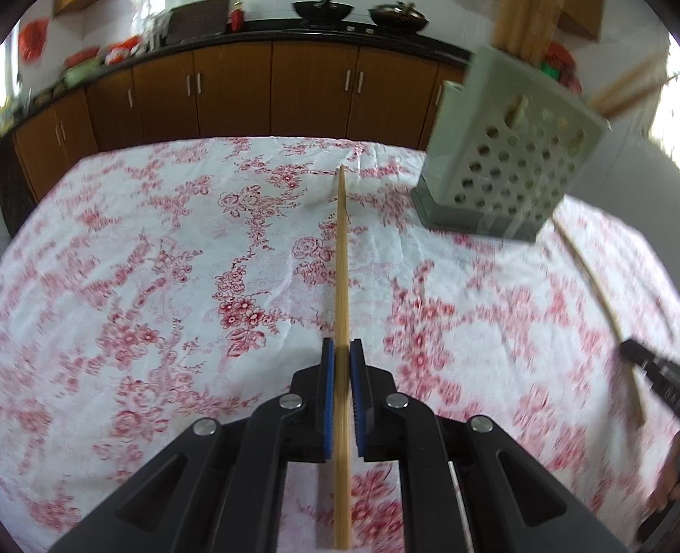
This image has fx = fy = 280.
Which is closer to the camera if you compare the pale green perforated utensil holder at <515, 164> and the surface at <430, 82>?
The pale green perforated utensil holder at <515, 164>.
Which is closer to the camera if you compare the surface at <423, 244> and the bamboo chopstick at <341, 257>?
The bamboo chopstick at <341, 257>.
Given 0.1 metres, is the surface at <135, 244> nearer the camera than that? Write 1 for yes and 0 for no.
0
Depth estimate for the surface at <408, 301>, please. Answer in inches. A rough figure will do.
About 6 inches.
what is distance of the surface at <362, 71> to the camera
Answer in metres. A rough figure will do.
About 1.01 metres.
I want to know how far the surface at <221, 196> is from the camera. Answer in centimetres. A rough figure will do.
About 20 centimetres.
